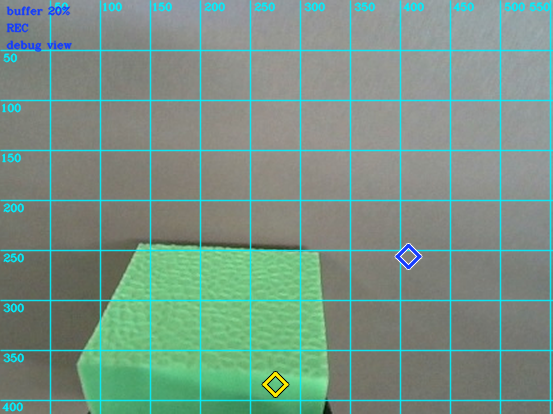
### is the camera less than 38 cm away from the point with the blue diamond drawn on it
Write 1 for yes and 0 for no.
1

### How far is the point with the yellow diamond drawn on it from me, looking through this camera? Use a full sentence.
The point with the yellow diamond drawn on it is at a depth of 11.1 cm.

